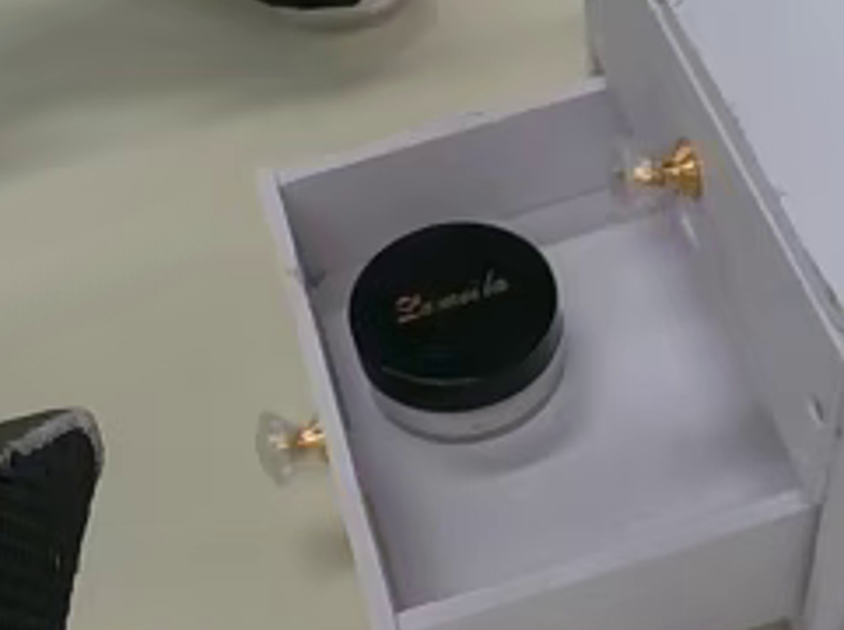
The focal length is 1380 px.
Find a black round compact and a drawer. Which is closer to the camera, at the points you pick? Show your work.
Black round compact: at (457, 309), depth ≈ 34.1 cm
Drawer: at (691, 544), depth ≈ 28.6 cm
Compare the depths: 28.6 < 34.1
Closer: drawer
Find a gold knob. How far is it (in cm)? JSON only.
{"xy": [674, 169], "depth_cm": 30.3}
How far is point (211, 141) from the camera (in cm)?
45.2
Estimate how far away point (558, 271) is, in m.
0.393
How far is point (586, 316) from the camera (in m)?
0.385
